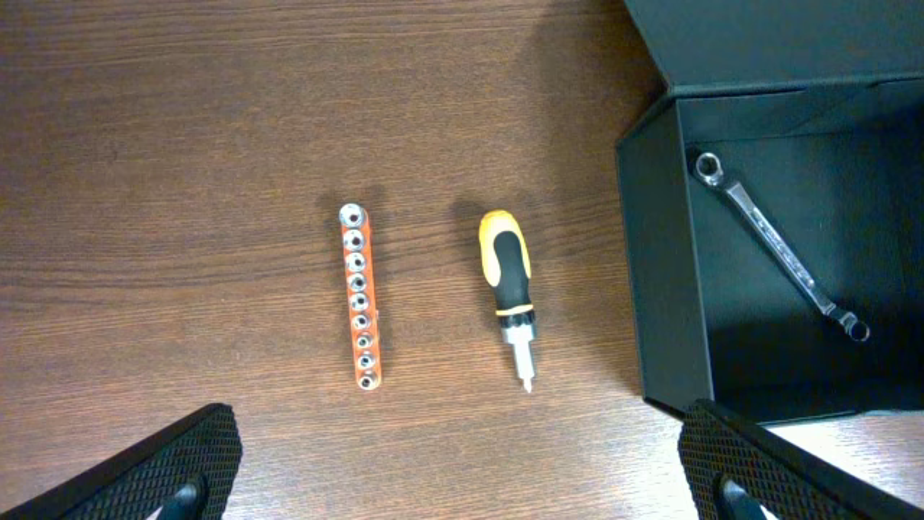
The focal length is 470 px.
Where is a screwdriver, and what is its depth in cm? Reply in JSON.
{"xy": [506, 257], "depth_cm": 29.3}
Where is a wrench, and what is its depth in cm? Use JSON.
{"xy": [711, 174], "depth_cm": 32.9}
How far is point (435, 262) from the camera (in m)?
0.32
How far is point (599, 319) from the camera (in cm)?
32.3
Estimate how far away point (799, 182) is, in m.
0.34
